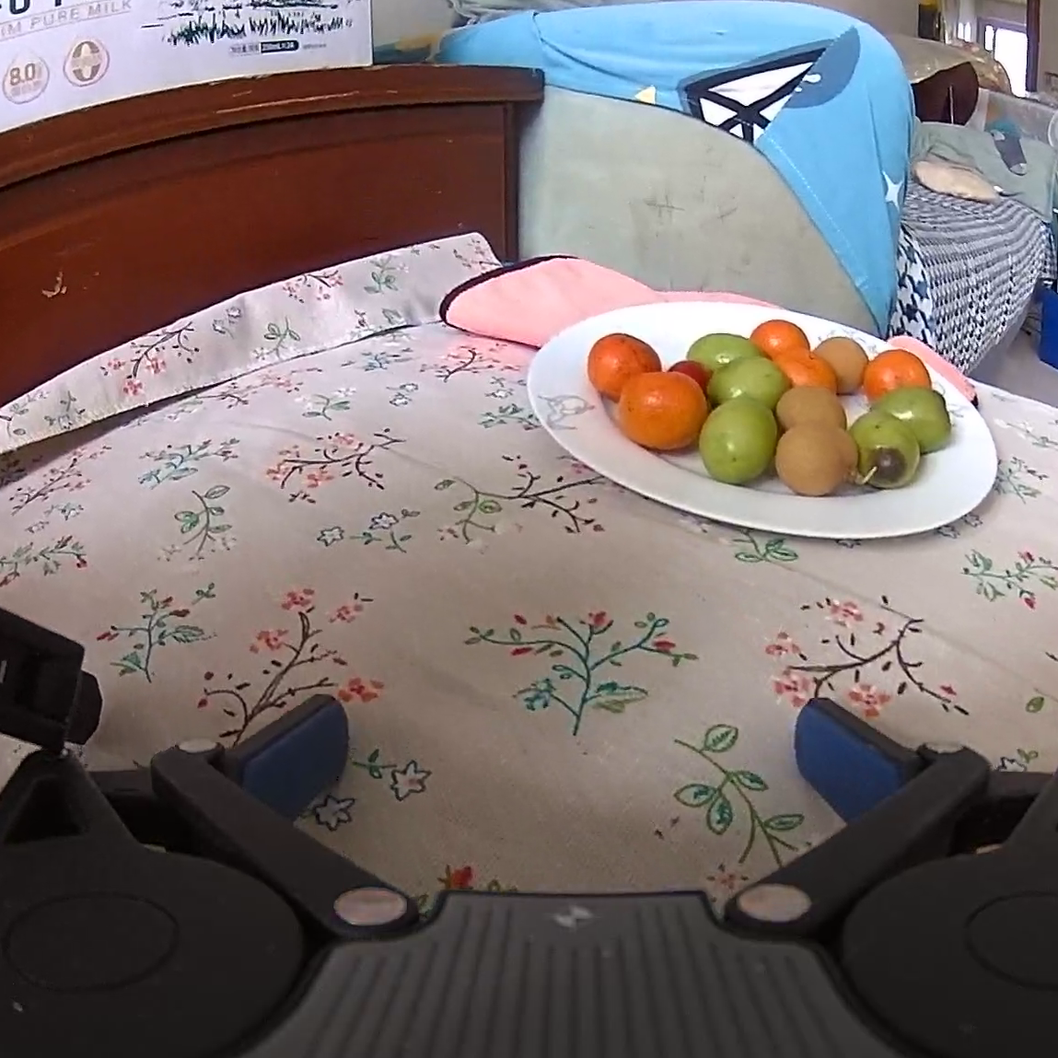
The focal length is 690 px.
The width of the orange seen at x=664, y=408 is 33 mm.
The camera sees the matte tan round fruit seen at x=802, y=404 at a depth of 239 mm.
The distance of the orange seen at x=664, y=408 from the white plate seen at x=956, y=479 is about 116 mm.
